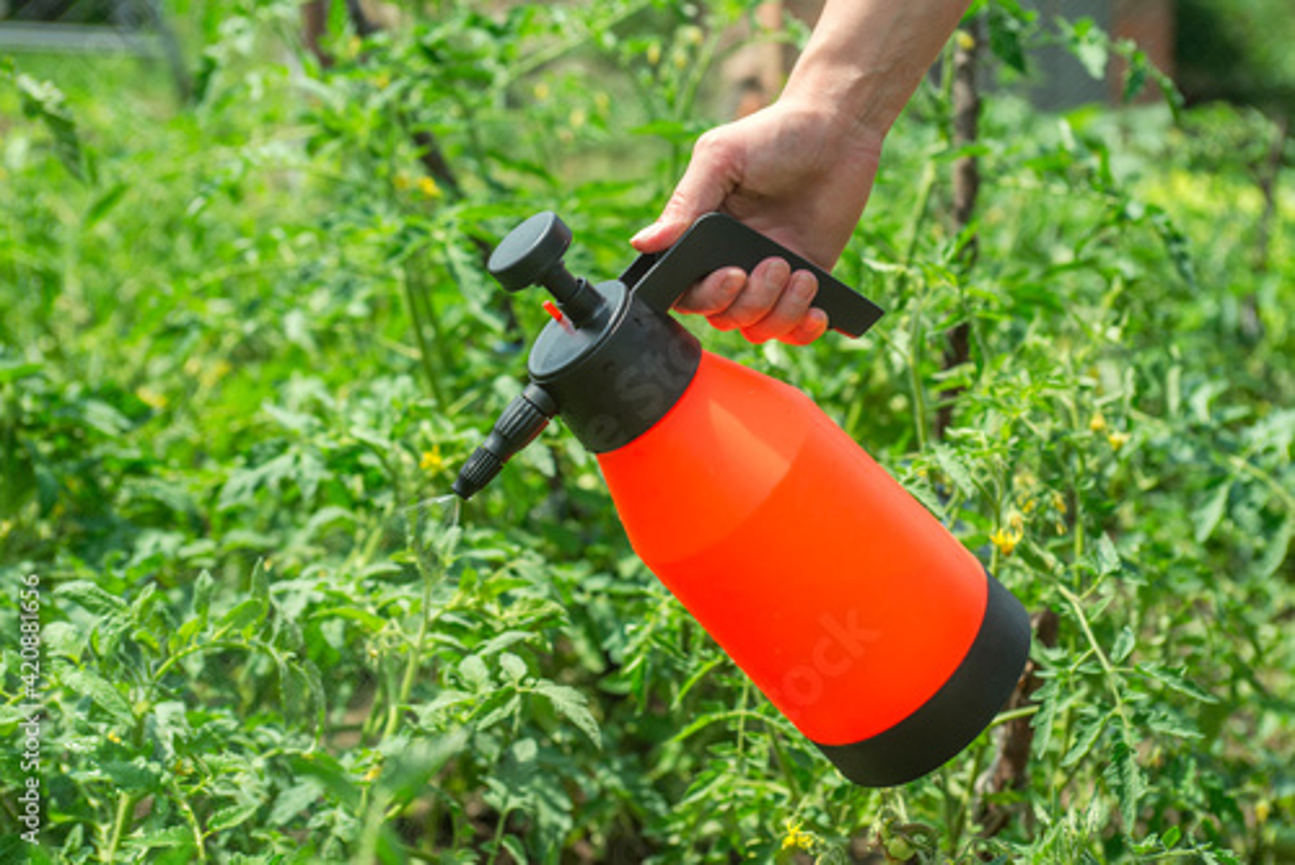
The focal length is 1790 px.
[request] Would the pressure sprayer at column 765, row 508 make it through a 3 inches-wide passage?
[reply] no
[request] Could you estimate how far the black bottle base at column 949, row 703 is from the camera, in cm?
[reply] 79.6 centimetres
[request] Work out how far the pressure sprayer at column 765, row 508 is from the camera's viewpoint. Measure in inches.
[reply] 30.2 inches
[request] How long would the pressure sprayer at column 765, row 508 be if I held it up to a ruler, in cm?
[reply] 29.8 centimetres
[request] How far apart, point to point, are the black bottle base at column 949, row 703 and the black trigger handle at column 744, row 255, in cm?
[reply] 22.4 centimetres
